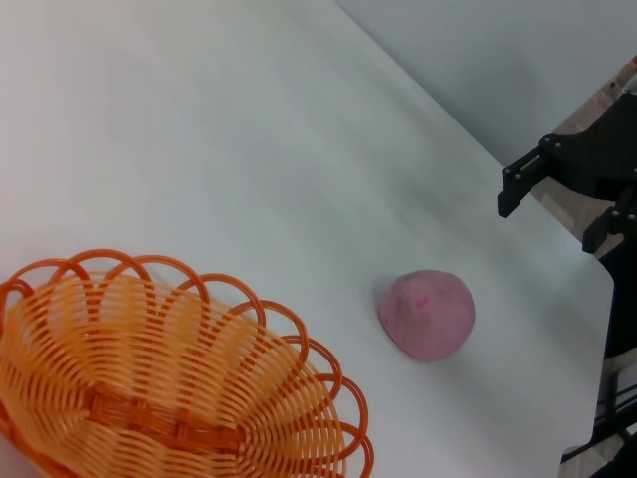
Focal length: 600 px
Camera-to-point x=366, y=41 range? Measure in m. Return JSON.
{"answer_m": 0.748}
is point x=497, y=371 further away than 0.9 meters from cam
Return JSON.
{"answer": false}
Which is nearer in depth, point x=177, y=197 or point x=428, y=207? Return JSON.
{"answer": "point x=177, y=197"}
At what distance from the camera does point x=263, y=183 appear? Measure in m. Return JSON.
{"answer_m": 0.447}
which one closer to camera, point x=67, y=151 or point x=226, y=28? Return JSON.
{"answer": "point x=67, y=151"}
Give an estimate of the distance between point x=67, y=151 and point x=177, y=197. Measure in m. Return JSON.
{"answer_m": 0.069}
